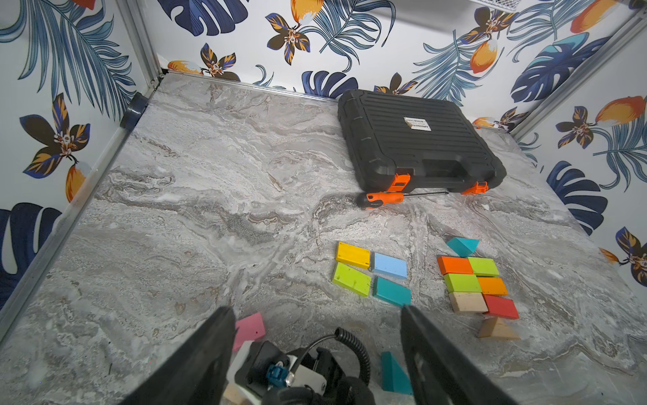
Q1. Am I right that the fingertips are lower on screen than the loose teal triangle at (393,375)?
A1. No.

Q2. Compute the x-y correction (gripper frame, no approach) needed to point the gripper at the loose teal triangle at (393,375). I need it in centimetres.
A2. Right by 10.1 centimetres and down by 25.4 centimetres.

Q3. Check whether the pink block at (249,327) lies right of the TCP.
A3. No.

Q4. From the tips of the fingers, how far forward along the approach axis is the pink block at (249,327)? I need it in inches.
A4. 5.2 inches.

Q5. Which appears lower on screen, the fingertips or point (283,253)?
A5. The fingertips.

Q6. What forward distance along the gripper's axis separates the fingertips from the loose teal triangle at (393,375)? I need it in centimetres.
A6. 10.4 centimetres.

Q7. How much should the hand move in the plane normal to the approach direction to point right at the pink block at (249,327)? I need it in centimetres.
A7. Left by 9.3 centimetres and down by 20.3 centimetres.

